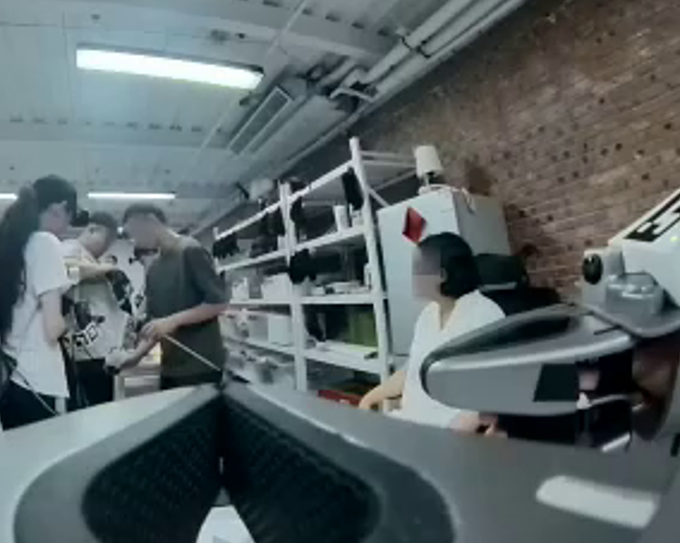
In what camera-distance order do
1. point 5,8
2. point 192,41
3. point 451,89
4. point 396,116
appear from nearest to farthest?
point 5,8, point 192,41, point 451,89, point 396,116

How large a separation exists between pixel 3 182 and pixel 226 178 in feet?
9.587

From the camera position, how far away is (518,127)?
207.8 cm

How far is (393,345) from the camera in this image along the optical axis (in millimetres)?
2171

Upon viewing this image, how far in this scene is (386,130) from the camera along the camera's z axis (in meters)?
2.918

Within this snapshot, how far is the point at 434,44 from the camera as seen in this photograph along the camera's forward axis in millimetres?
2133

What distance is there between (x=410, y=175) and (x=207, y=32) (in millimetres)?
1791

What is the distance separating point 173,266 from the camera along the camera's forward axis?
4.606ft

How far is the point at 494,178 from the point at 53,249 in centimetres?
237.0

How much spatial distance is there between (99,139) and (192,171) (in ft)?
4.428

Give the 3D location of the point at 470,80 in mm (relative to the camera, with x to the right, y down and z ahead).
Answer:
(934, -1221, 2262)

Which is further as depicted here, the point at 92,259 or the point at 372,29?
the point at 372,29

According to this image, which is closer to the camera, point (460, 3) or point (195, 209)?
point (460, 3)

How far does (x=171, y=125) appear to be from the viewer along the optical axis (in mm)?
3208

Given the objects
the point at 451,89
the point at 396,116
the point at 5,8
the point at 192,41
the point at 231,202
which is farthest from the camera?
the point at 231,202

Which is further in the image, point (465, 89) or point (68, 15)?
point (465, 89)

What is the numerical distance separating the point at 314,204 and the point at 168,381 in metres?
1.939

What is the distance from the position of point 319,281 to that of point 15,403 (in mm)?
2390

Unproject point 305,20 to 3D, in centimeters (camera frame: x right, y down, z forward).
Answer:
(-13.7, -166.3, 206.7)

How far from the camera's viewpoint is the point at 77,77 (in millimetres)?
2016

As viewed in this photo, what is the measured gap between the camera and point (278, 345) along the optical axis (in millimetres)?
3191

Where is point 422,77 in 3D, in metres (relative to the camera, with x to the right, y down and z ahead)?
(0.689, -1.412, 2.549)

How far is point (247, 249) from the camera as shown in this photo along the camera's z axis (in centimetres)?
387.3
